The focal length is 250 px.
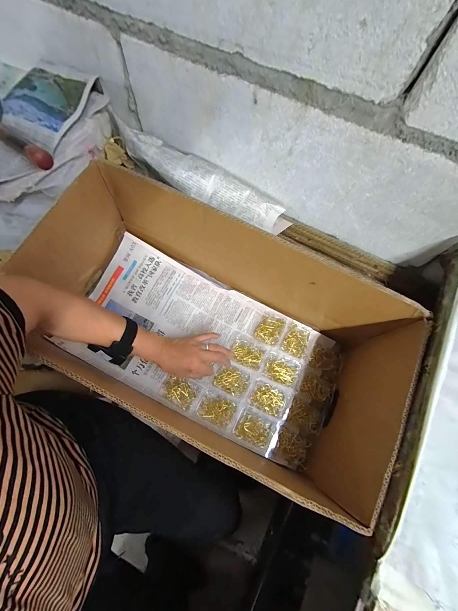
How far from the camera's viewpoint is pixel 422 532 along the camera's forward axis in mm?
278

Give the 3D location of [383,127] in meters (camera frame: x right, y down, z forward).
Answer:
(0.193, -0.222, 0.363)

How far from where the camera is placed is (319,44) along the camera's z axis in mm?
324

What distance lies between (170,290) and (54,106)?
357 mm

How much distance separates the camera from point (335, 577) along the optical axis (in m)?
0.642

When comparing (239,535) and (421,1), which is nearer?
(421,1)

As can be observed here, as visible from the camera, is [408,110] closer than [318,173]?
Yes

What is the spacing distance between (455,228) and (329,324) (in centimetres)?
24.5

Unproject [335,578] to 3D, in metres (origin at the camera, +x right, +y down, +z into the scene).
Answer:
(0.286, 0.749, 0.641)

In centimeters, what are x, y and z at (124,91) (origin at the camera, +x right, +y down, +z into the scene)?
(-19.1, -37.5, 47.8)

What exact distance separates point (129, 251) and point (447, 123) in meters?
0.548

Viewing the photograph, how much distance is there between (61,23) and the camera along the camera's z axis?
427mm

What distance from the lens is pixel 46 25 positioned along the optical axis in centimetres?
44.3

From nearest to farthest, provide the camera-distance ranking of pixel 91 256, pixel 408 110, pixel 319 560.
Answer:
1. pixel 408 110
2. pixel 91 256
3. pixel 319 560

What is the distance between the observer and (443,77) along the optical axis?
30.3cm

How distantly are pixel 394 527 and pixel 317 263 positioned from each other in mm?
348

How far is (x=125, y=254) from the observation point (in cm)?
58.0

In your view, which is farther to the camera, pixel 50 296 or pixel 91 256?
pixel 91 256

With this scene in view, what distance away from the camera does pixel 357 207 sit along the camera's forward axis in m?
0.464

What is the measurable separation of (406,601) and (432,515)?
0.092 m

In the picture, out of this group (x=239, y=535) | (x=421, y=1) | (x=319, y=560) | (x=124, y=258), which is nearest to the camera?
(x=421, y=1)

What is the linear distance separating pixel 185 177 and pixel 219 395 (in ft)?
1.395

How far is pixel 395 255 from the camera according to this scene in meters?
0.510
